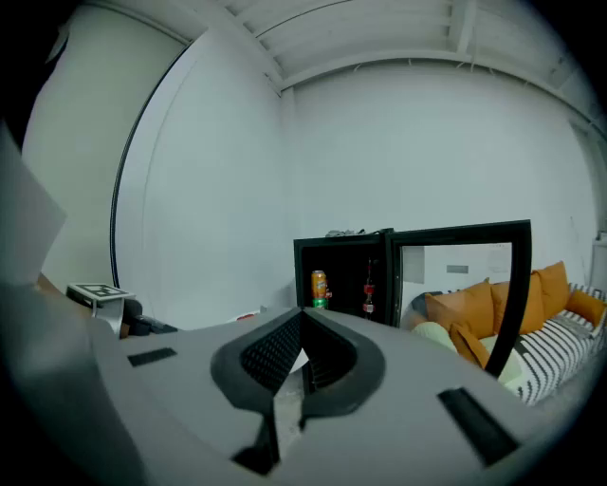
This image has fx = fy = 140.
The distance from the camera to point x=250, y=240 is 0.719 m.
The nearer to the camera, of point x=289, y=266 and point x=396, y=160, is point x=396, y=160.
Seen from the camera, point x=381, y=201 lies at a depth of 0.751 m.
